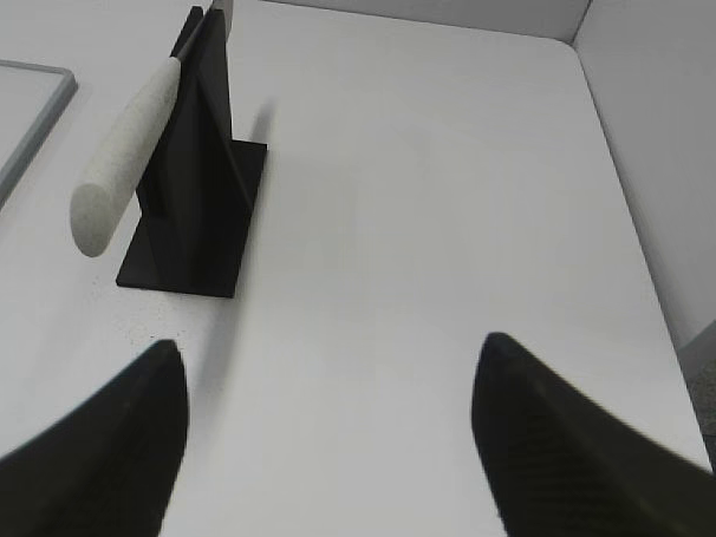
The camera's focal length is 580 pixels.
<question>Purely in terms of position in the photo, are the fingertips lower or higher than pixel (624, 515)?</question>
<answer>The fingertips are higher in the photo.</answer>
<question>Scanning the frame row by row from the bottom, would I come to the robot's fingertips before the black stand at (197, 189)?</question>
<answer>Yes.</answer>
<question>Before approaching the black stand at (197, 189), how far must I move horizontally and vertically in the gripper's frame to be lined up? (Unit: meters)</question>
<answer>Shift 0.085m to the left and 0.042m down.</answer>
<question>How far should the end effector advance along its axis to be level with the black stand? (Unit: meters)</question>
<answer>About 0.270m.</answer>
